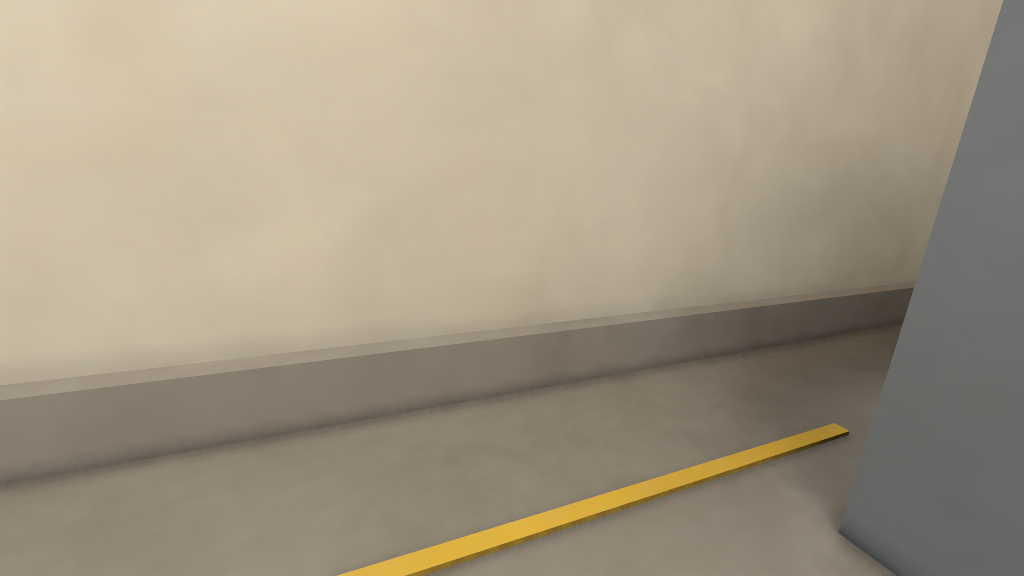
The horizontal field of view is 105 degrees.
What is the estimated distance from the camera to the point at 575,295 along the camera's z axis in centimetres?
109.7

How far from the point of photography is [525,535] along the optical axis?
1.875 ft

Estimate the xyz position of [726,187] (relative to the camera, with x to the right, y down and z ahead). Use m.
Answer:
(0.653, -0.306, 1.200)

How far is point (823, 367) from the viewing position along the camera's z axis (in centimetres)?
116.7

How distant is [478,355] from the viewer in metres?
0.908

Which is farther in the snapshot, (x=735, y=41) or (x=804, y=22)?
(x=804, y=22)

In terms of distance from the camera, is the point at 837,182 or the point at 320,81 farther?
the point at 837,182

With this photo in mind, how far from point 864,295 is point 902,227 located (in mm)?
446

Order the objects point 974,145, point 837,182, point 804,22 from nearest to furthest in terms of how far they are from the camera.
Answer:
point 974,145 < point 804,22 < point 837,182

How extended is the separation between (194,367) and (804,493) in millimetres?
1120

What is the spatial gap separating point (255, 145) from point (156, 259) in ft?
0.915

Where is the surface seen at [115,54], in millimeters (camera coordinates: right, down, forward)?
(-647, -381, 643)

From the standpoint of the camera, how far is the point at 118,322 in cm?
73.4

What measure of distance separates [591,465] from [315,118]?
84.7 centimetres

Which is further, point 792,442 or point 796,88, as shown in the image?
point 796,88

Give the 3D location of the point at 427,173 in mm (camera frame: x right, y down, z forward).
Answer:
(-186, -253, 869)

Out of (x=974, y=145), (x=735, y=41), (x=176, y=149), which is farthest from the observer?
(x=735, y=41)

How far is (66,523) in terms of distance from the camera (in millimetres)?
579

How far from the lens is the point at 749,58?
3.637 feet

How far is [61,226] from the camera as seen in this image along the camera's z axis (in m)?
0.672

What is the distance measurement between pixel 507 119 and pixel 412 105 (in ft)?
0.700

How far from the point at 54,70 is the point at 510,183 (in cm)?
79.3

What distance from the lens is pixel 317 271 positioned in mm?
838
